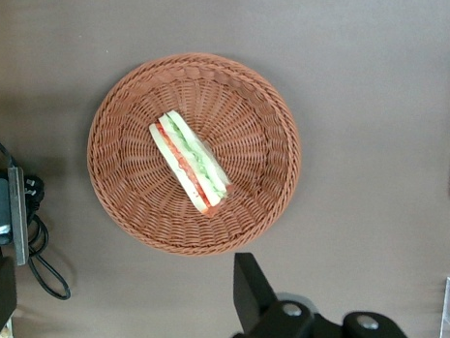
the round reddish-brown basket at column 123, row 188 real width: 29.2 centimeters
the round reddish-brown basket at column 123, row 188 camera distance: 56.5 centimeters
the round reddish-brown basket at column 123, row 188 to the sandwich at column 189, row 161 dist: 13.6 centimeters
